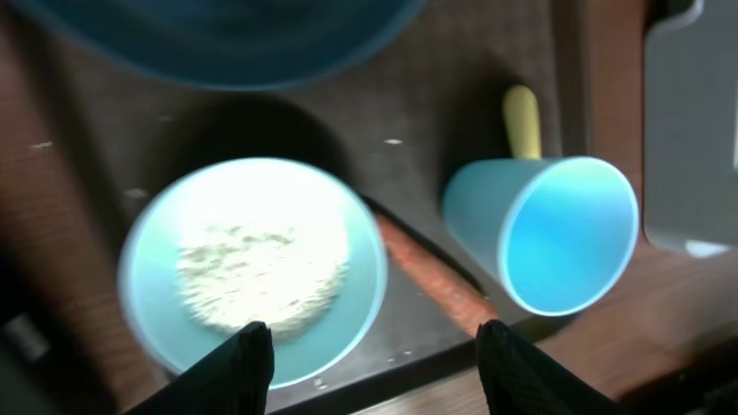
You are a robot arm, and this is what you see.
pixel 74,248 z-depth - 200 mm
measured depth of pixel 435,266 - 235 mm
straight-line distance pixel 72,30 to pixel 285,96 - 94 mm
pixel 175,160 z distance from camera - 200 mm
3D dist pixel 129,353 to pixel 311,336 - 109 mm
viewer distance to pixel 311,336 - 218 mm
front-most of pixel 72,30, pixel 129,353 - pixel 72,30
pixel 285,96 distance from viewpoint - 206 mm
